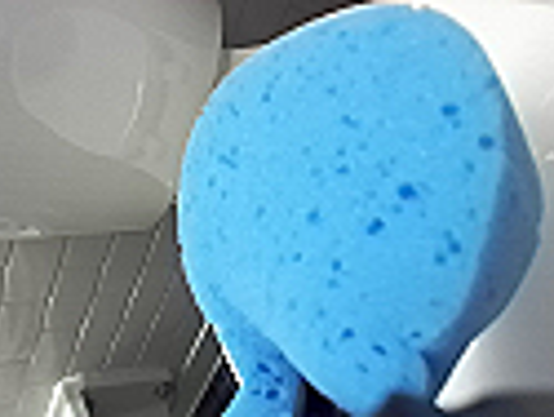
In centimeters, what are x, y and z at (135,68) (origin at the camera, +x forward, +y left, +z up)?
(40.9, 14.9, 14.7)

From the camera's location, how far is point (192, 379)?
1.145m

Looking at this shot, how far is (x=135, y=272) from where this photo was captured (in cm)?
81.5

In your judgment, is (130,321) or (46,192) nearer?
(46,192)

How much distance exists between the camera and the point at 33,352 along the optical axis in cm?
77.9

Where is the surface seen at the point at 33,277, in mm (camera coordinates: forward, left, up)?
(692, 437, -124)

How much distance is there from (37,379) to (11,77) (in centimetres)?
73.3

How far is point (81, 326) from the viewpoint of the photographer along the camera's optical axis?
81.1 centimetres

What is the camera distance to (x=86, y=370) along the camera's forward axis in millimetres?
887

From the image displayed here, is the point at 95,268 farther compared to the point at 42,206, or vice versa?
the point at 95,268

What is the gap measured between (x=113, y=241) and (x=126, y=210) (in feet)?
0.911

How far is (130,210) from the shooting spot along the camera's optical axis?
19.59 inches

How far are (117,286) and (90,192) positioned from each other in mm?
418

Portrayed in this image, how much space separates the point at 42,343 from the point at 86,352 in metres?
0.105

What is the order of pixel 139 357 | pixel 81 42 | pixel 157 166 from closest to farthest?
pixel 81 42 < pixel 157 166 < pixel 139 357

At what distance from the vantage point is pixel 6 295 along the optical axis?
681 millimetres

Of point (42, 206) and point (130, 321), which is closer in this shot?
point (42, 206)

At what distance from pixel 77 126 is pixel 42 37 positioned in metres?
0.086

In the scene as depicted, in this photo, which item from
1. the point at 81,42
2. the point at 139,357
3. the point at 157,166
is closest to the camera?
the point at 81,42

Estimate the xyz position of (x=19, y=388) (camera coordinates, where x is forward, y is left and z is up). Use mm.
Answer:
(808, 542, -379)

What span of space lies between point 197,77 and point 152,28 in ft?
0.222

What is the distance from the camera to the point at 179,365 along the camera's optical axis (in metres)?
1.074

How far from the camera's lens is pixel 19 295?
2.281ft
